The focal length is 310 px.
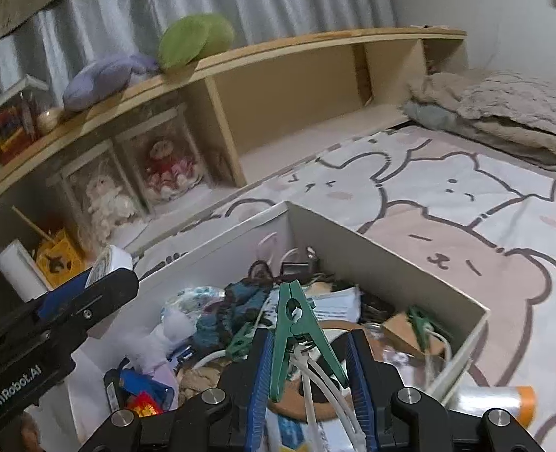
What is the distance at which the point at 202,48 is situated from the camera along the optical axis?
0.475 m

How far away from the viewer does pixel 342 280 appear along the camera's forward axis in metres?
0.337

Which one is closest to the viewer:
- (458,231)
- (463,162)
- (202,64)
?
(458,231)

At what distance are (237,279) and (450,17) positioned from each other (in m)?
1.278

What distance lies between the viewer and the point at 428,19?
960mm

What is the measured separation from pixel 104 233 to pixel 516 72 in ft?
3.672

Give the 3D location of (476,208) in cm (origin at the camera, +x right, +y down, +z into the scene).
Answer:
(34.8, -4.0, 45.9)

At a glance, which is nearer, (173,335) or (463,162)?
(173,335)

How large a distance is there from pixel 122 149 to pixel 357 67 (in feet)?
2.760

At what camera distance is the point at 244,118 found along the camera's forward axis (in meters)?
0.854

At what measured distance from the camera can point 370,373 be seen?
80mm

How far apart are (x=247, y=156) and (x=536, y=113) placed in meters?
0.773

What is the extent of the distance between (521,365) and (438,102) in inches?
29.39

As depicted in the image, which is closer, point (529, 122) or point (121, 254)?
point (121, 254)

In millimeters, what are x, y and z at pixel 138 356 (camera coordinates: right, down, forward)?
(-139, 121, 255)

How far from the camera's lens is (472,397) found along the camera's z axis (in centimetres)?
18.8

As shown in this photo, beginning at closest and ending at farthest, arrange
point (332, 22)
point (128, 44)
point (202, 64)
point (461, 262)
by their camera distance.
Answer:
point (461, 262)
point (202, 64)
point (128, 44)
point (332, 22)

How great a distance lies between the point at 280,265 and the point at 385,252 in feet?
0.475

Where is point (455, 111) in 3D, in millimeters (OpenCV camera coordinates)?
(467, -328, 686)

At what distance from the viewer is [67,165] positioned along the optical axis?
48.9 centimetres

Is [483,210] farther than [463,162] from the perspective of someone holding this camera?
No

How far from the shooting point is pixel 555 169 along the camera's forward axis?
0.474 meters

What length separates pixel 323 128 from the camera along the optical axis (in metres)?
0.891
